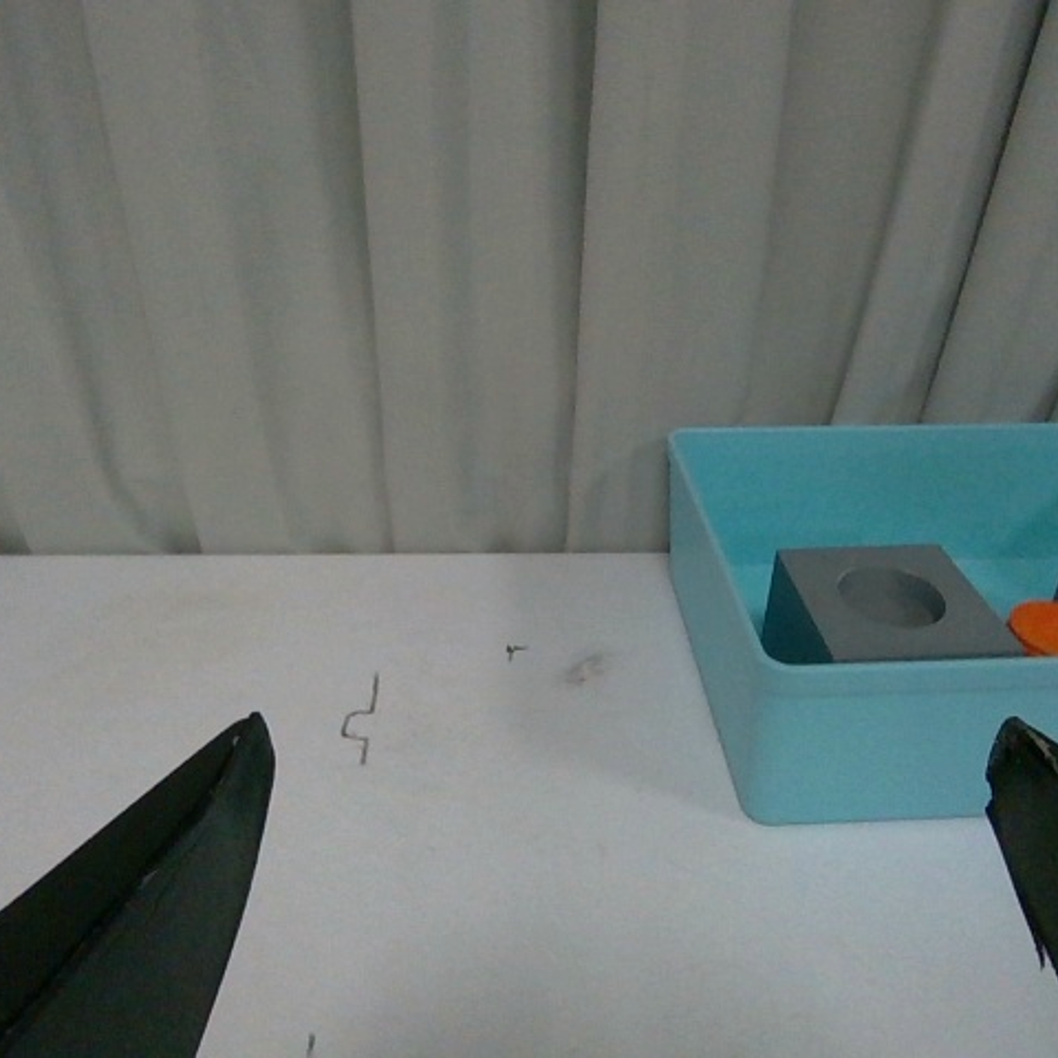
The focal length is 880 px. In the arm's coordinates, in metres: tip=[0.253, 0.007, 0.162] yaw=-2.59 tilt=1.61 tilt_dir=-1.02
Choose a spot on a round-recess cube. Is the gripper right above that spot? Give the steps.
Round-recess cube: pixel (891, 602)
Going straight down, the gripper lands: below the image
Error right in the image ≈ 0.174 m
Error up in the image ≈ 0.293 m
Image right, in the arm's axes = (cos(yaw), sin(yaw)) = (cos(-2.59), sin(-2.59)) = (-0.852, -0.524)
Image up, in the arm's axes = (-sin(yaw), cos(yaw)) = (0.524, -0.852)
Move = error right · image right + error up · image up = 0.174 · (-0.852, -0.524) + 0.293 · (0.524, -0.852) = (0.005, -0.341) m
New position = tip + move = (0.253, 0.007) + (0.005, -0.341) = (0.258, -0.334) m
Length of the move = √(0.005² + (-0.341)²) = 0.341 m
Lined up (within 0.02 m)? 0.341 ≥ 0.02, so no
